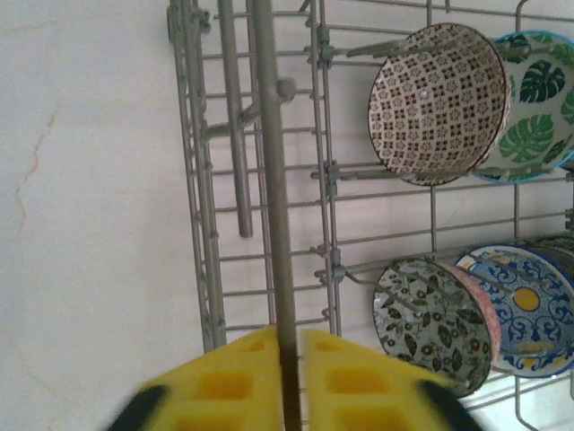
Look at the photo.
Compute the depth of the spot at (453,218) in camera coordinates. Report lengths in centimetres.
Approximately 38.0cm.
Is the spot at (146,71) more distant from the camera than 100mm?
yep
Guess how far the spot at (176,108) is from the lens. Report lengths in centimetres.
29.4cm or so.
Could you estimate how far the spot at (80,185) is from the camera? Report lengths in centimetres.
The depth is 27.5cm.
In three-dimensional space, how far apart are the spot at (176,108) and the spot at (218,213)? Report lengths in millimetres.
Roughly 95mm.
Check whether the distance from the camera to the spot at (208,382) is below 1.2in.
nope
